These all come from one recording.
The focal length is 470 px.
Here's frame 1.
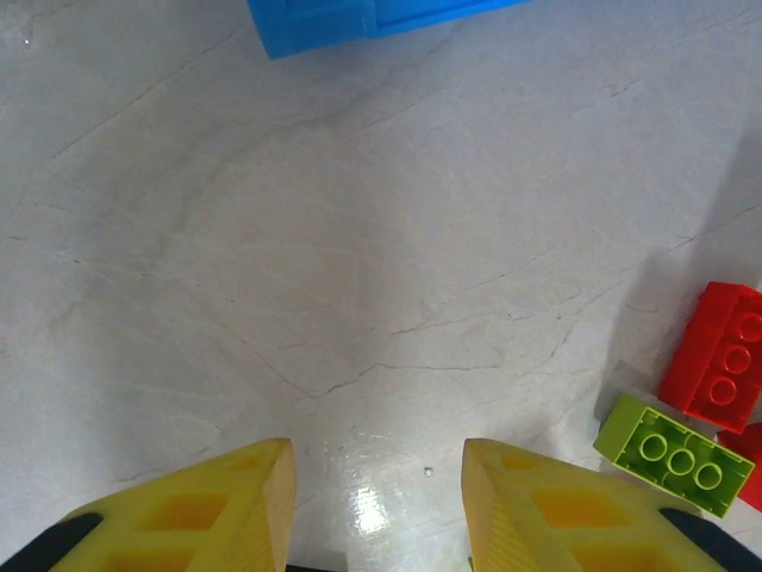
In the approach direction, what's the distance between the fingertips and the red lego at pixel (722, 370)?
10.8 cm more.
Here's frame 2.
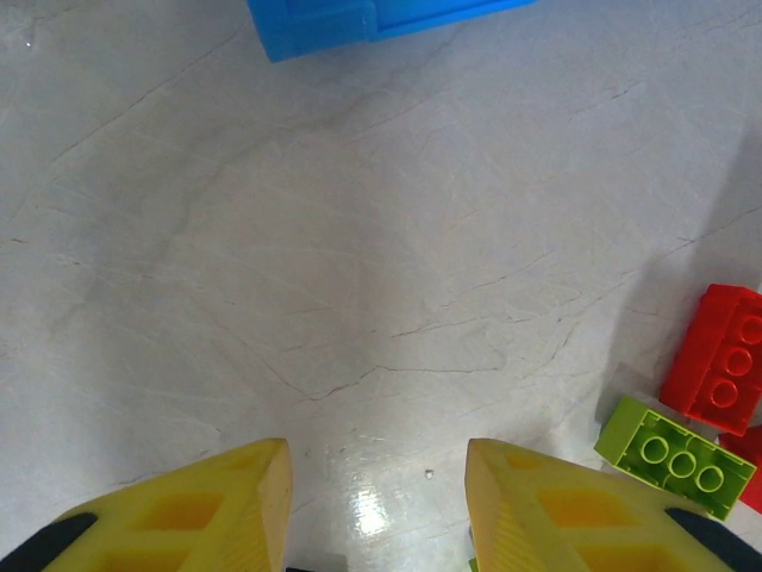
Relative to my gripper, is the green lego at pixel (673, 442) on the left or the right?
Right for the green lego at pixel (673, 442).
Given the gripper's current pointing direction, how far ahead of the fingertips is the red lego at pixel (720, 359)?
Roughly 10.9 cm.
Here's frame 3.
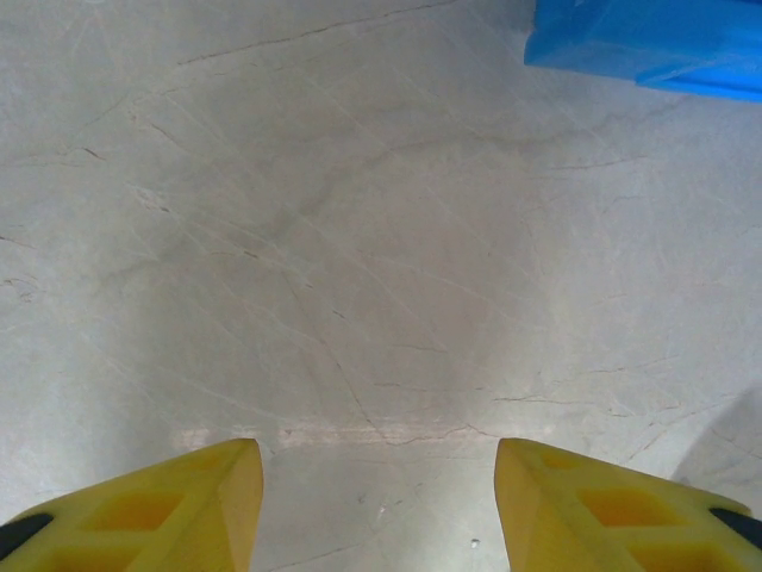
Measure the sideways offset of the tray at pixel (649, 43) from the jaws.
Best guess: 7.1 cm right.
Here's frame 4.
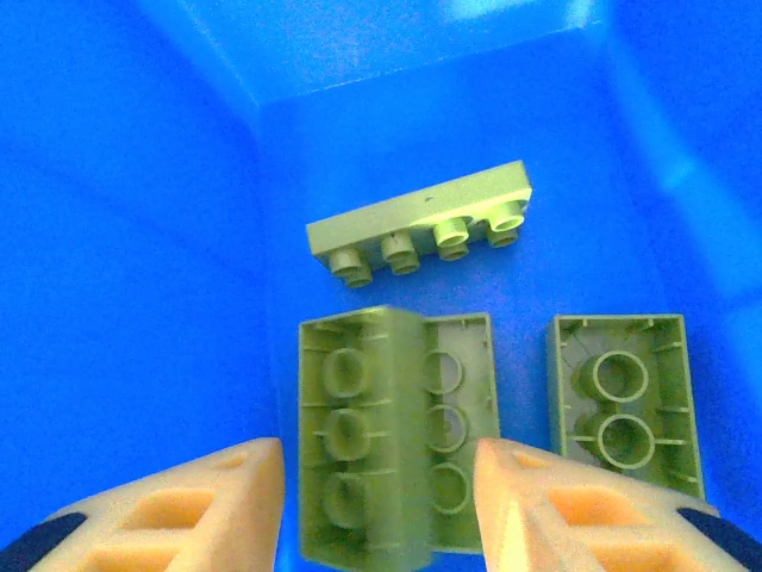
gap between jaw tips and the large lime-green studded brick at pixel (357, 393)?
Approximately 3.0 cm.
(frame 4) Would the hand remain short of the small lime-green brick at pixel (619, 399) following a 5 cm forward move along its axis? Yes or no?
No.
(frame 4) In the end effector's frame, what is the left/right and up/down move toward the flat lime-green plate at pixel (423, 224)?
Move 1.3 cm right and 3.0 cm up.
